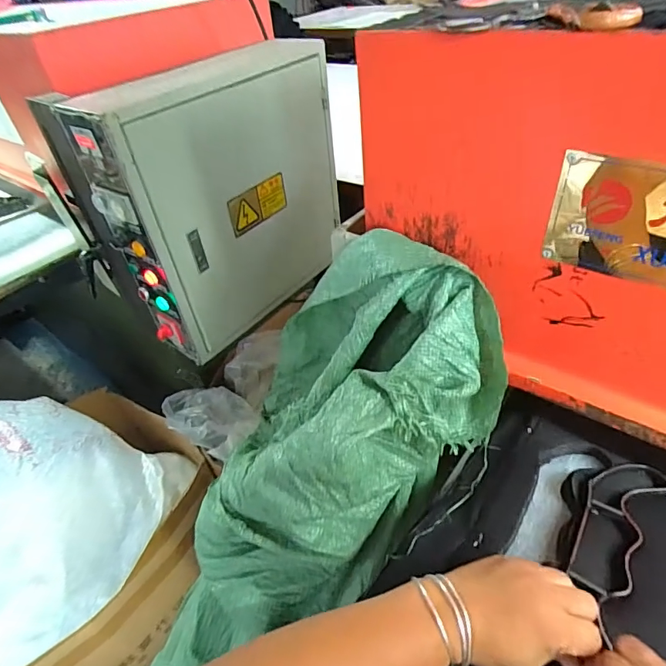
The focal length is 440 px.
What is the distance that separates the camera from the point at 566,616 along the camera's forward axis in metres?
0.326

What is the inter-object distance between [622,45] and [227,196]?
656 mm

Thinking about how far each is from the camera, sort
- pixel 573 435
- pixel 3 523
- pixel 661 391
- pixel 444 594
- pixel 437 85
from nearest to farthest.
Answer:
pixel 444 594 → pixel 437 85 → pixel 661 391 → pixel 573 435 → pixel 3 523

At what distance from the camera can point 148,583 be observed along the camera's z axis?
97.7 centimetres

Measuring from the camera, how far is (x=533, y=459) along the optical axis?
0.488 m

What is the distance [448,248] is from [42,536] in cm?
85.9

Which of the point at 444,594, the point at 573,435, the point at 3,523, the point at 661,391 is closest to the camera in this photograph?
the point at 444,594

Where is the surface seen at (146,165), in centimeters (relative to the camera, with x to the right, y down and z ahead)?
(-29.0, -26.0, 68.2)

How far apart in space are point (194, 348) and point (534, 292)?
68.6cm

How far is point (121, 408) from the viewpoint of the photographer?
1285 mm

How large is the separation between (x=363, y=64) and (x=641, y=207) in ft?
0.921

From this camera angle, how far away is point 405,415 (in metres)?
0.426

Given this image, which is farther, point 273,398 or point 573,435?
point 273,398

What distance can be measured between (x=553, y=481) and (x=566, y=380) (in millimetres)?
116

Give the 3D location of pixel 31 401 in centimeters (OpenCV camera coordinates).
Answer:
(-64.7, 14.8, 94.2)

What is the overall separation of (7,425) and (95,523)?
0.260 metres

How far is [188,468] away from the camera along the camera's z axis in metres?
1.300

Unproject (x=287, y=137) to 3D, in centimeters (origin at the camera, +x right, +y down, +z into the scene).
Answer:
(-9.3, -39.7, 89.4)

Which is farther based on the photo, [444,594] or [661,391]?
[661,391]

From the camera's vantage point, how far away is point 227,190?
82.0 centimetres

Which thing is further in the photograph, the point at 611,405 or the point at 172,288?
the point at 172,288

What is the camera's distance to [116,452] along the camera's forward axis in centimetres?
99.4

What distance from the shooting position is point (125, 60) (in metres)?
0.832
